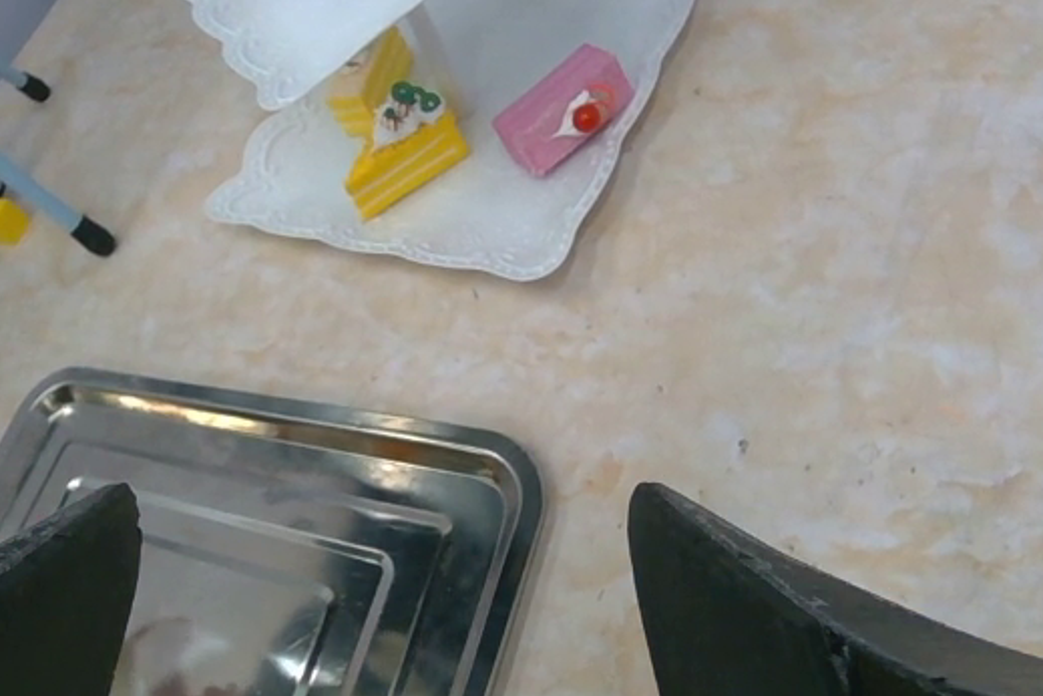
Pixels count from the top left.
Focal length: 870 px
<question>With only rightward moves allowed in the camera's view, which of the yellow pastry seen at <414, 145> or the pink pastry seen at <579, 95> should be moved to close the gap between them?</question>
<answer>The yellow pastry.</answer>
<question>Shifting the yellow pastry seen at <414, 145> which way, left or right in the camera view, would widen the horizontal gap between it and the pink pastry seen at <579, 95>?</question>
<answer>Left.</answer>
